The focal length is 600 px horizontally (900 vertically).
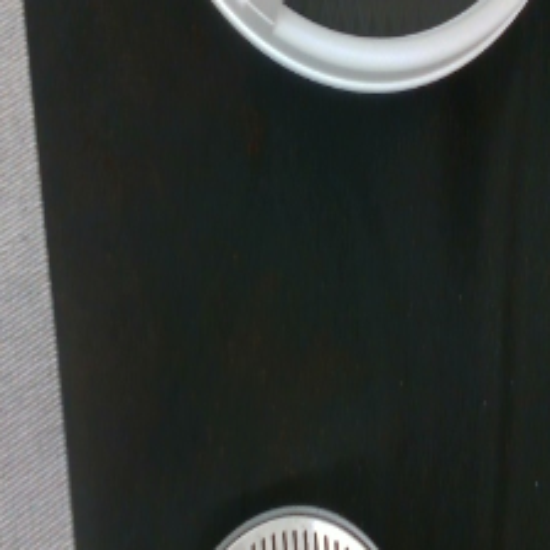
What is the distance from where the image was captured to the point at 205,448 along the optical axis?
13.83 inches

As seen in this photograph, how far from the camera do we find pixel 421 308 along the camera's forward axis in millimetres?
377

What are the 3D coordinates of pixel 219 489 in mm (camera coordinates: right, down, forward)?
(-37, 83, 351)

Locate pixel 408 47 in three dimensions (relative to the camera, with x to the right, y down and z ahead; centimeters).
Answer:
(7.6, -9.2, 36.9)

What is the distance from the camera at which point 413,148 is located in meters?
0.383

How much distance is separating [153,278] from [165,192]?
0.035 metres

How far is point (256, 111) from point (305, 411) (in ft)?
0.411

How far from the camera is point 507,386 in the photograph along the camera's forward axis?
0.382 metres

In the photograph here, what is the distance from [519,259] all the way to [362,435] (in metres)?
0.128

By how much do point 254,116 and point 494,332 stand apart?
176mm

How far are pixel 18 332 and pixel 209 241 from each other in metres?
0.111

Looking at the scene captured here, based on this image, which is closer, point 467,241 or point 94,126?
point 94,126

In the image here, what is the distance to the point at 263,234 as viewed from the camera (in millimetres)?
365

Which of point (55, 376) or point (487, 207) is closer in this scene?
point (55, 376)

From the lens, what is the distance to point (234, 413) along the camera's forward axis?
1.165ft

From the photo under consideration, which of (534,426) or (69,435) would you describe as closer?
(69,435)

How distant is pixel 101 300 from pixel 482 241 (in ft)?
0.772

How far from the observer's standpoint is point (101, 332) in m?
0.347

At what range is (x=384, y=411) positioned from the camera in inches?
14.53

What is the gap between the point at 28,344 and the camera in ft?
1.118

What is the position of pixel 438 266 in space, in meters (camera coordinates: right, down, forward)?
(0.097, -0.004, 0.380)
